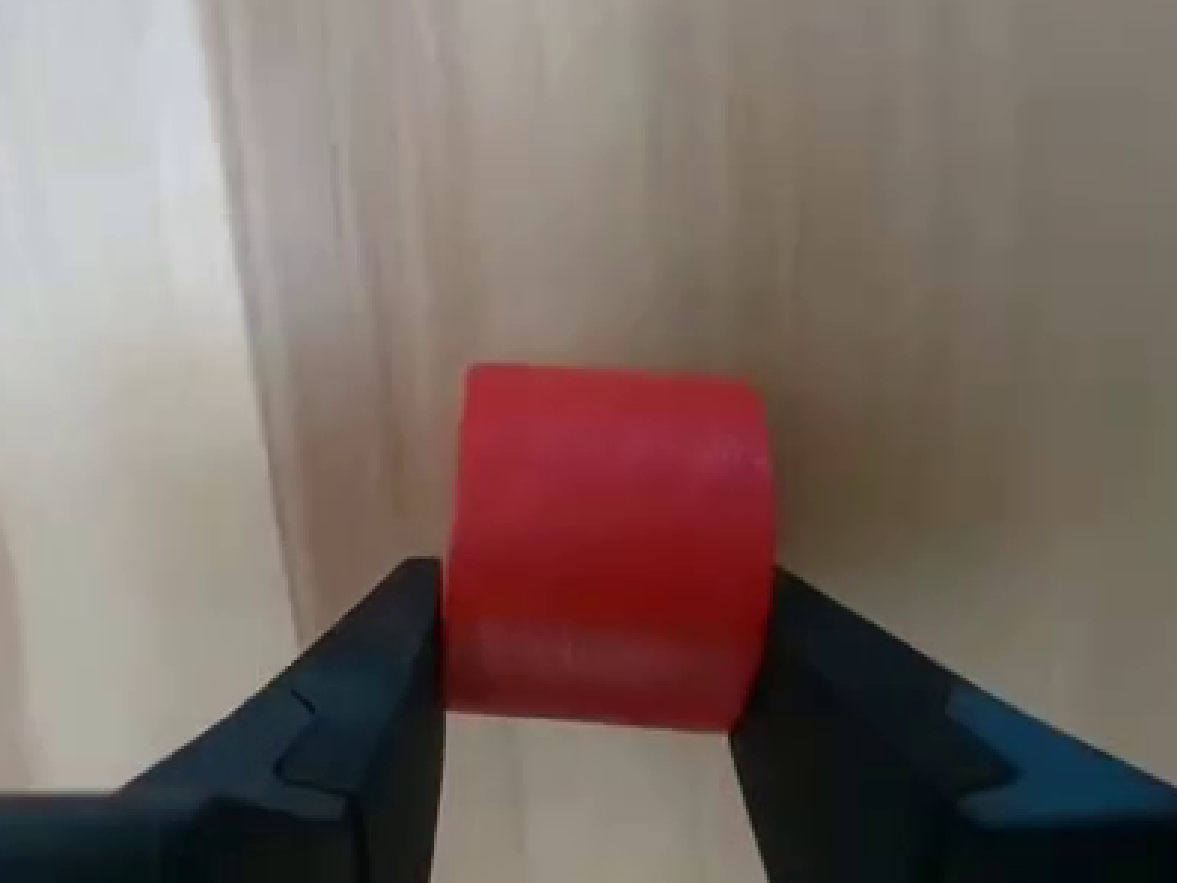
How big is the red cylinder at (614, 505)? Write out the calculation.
Real size ~ 3.4 cm
Edge pixels: (596, 721), (626, 372)
Apparent size = sqrt((626 - 596)**2 + (721 - 372)**2) = 350 px
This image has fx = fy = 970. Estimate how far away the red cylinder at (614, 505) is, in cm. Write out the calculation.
Depth = focal length * real size / apparent size = 970 * 3.4 / 350 = 9.4 cm
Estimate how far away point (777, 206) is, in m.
0.10
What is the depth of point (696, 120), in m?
0.10
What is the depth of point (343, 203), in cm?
10.3
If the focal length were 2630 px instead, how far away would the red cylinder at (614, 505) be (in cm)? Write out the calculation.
Depth = focal length * real size / apparent size = 2630 * 3.4 / 350 = 25.5 cm
